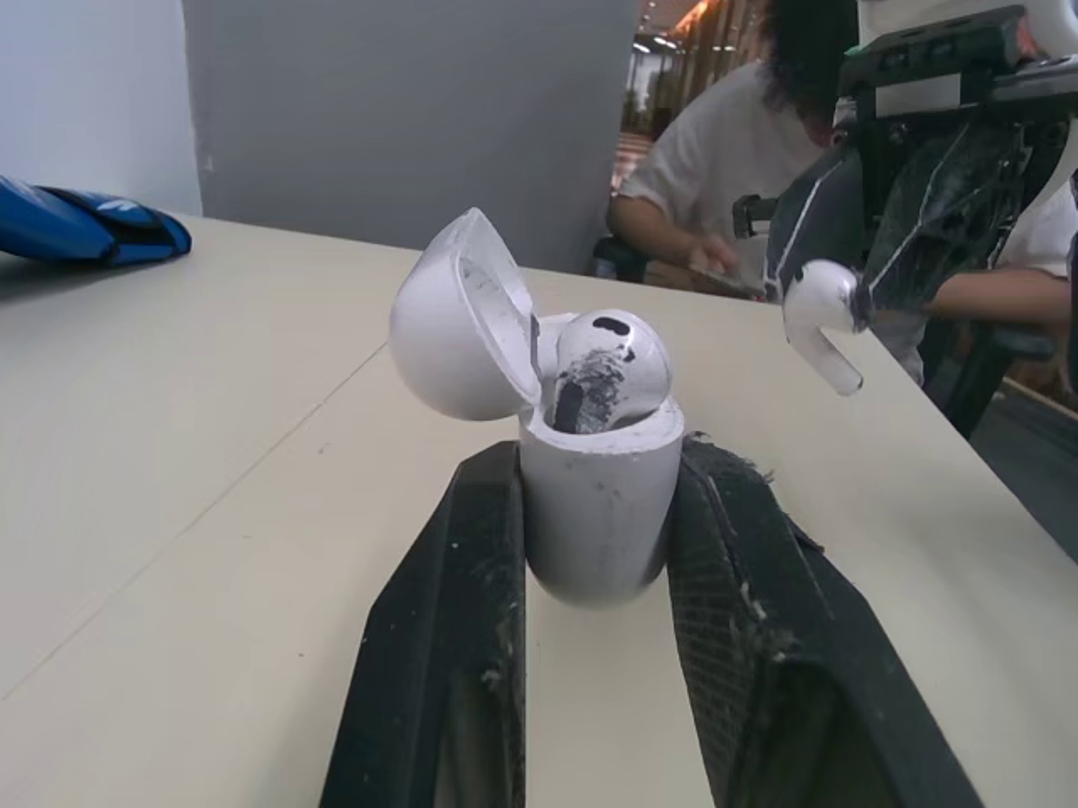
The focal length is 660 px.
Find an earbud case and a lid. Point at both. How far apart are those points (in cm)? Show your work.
Earbud case: at (474, 352), depth ≈ 7.3 cm
Lid: at (462, 320), depth ≈ 7.2 cm
Gap in the image plane ≈ 0.4 cm
Depth gap = 7.3 − 7.2 = 0.1 cm
Total distance = √(gap in the image plane² + depth gap²) = √(0.4² + 0.1²) = 0.4 cm
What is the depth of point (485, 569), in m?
0.065
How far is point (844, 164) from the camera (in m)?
0.168
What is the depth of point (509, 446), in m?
0.086
